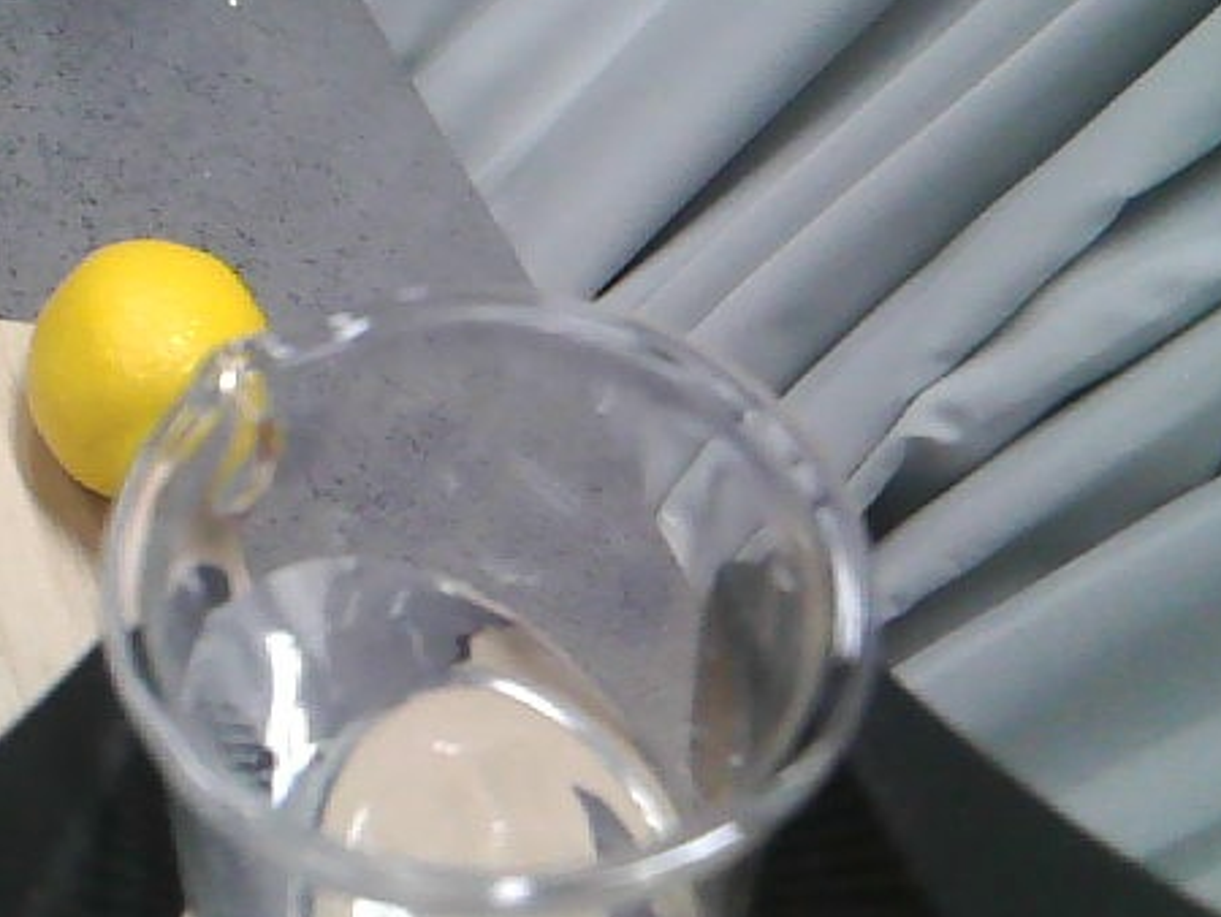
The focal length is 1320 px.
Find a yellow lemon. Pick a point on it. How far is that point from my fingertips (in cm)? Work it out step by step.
Where the fingertips would meet: at (489, 662), depth: about 11.7 cm
Yellow lemon: at (139, 362), depth: about 33.5 cm
Ahead = object depth - fingertip depth = 33.5 - 11.7 = 21.8 cm
Right of the fingertips: about -8.7 cm
Down from the fingertips: about -1.7 cm
Total distance = sqrt(ahead^2 + right^2 + down^2) = sqrt(21.8^2 + (-8.7)^2 + (-1.7)^2) = 23.5 cm
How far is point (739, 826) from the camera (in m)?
0.076
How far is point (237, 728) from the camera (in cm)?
10.8
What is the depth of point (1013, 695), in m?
0.564
